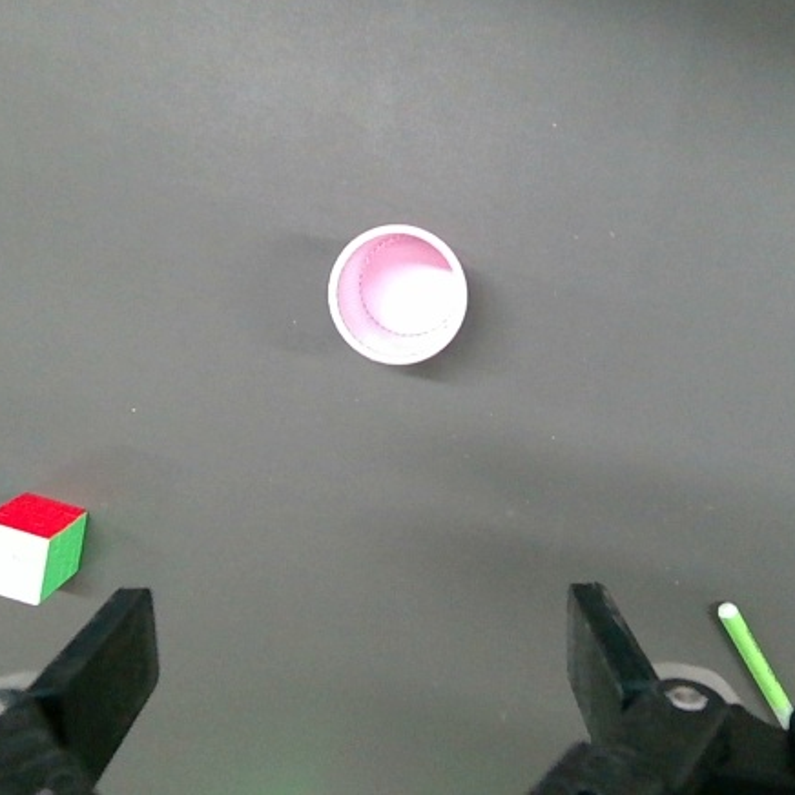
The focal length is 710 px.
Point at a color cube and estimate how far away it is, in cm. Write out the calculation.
Position in the image: (30, 546)
Endpoints: (14, 598), (41, 496)
Apparent size = sqrt((41 - 14)^2 + (598 - 496)^2) = 106 px
Real size ≈ 8.5 cm
Depth = focal length * real size / apparent size = 710 * 8.5 / 106 = 56.9 cm
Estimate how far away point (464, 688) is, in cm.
60.9
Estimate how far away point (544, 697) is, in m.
0.604
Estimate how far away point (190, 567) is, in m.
0.612
